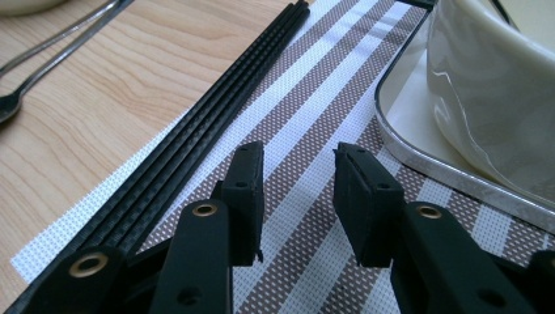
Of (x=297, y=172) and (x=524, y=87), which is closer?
(x=524, y=87)

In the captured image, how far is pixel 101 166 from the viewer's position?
0.13 meters

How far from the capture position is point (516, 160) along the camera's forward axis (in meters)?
0.09

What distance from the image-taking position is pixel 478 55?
0.261 feet

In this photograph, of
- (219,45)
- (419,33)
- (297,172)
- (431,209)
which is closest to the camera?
(431,209)

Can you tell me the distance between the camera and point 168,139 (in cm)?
13.5

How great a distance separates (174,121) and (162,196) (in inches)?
1.77

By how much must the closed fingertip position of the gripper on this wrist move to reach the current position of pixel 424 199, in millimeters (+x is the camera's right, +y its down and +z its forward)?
(53, 11, 5)

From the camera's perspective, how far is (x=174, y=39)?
7.36 inches

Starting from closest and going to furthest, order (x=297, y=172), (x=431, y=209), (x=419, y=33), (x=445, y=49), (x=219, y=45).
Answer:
(x=431, y=209)
(x=445, y=49)
(x=297, y=172)
(x=419, y=33)
(x=219, y=45)

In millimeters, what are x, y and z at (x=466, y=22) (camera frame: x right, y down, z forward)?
(53, -38, 79)

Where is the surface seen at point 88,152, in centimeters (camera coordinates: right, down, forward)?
(-9.1, -0.2, 13.7)

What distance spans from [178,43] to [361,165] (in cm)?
15.5

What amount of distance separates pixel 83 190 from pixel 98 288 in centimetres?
9.4

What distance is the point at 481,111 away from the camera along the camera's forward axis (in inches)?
3.53

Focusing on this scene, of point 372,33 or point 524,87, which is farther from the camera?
point 372,33

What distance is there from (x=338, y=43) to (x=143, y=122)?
0.12m

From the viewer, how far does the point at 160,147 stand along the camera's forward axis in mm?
132

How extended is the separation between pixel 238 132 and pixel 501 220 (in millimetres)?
118

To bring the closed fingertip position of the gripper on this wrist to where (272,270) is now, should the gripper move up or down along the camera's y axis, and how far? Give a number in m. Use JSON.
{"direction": "down", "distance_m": 0.035}

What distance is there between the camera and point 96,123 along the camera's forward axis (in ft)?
0.48

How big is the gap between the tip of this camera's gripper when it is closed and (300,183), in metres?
0.01

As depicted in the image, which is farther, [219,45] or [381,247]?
[219,45]

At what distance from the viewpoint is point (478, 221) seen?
112 mm

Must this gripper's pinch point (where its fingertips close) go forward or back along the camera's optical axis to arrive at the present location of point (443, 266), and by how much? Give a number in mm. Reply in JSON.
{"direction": "back", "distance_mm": 61}

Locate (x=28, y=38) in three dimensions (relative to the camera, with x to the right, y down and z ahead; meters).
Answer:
(-0.170, -0.081, 0.193)

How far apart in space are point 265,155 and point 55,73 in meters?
0.14
